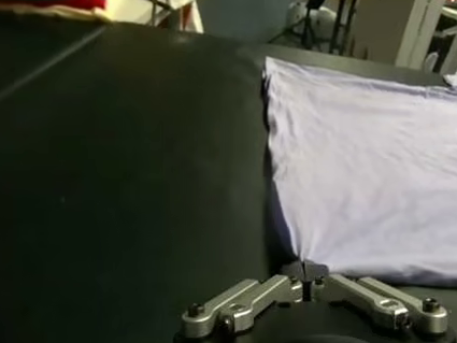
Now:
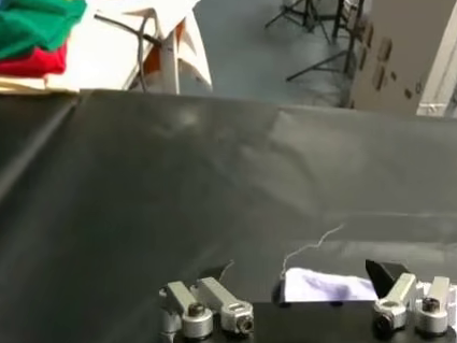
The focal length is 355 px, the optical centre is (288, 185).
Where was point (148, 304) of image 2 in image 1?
[150, 95]
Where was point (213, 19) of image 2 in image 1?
[219, 35]
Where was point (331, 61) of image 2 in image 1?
hidden
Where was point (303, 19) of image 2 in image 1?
[302, 39]
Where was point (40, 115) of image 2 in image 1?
[89, 28]
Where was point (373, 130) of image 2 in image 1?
[304, 57]
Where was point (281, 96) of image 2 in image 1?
hidden
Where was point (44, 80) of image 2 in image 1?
[92, 11]
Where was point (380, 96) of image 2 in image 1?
hidden
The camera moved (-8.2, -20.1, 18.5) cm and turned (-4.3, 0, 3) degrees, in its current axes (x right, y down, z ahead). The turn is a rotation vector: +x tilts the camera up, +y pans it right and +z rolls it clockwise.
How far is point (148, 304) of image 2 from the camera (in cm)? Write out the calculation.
Same point in image 1: (150, 95)
Lens distortion: small
Corrected for the turn = (150, 95) rotated by (4.3, 0, -3) degrees = (142, 74)
Shift in y = 74 - 304 = -230 px
Pixels from centre = 74 - 185 = -111 px
Depth = (focal length * move down - pixels from centre * move ahead) / shift = (355 * (-20.1) - (-111) * 18.5) / (-230) = (-7135.5 - (-2053.5)) / (-230) = -5082 / (-230) = 22.1 cm
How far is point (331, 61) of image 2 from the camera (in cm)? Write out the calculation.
Same point in image 1: hidden, so can't triangulate
Depth by eye: about 255.1 cm
